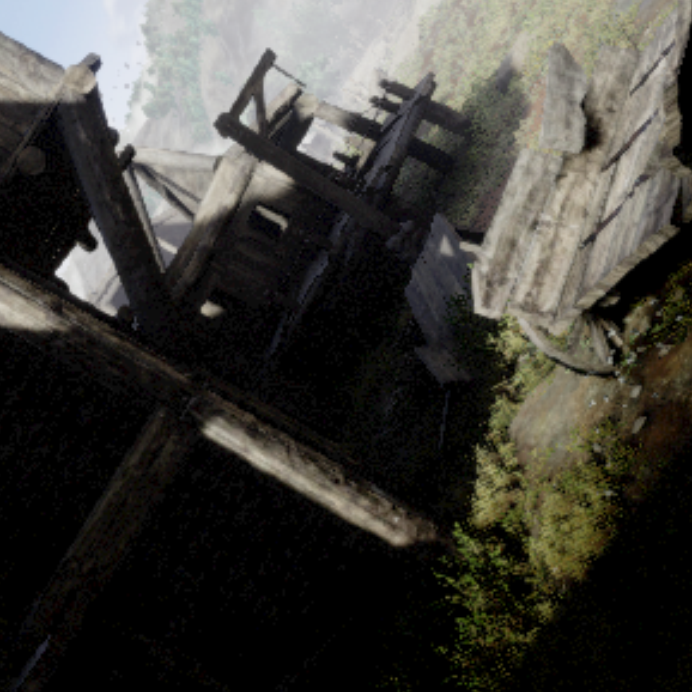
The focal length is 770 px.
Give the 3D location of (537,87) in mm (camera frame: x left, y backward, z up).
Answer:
(-3414, -15203, 4743)

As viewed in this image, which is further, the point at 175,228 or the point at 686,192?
the point at 175,228

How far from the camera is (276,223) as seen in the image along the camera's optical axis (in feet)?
75.8

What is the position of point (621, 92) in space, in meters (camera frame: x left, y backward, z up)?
(-2.16, -6.75, 2.03)

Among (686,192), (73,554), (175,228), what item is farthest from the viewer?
(175,228)

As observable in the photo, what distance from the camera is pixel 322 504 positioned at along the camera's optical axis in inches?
235

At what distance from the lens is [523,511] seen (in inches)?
243

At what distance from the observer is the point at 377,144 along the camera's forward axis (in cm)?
1961

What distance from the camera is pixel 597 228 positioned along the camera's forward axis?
5570 millimetres

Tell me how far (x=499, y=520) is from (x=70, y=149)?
576cm

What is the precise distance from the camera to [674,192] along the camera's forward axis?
180 inches

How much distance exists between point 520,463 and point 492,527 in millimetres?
591

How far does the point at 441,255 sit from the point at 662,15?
369 cm

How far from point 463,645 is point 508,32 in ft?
61.0

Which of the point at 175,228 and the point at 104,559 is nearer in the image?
the point at 104,559

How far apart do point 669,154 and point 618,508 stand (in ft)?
7.21

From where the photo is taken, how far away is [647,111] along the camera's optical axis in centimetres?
596

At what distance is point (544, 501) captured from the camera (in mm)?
5961

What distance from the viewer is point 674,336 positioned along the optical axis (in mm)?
5450

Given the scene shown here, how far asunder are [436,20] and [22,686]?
93.3 ft

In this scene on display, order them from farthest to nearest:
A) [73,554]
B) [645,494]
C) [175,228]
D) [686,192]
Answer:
[175,228]
[73,554]
[645,494]
[686,192]

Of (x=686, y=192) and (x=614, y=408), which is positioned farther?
(x=614, y=408)

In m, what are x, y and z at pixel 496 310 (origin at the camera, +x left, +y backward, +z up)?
(-0.99, -5.47, 0.23)
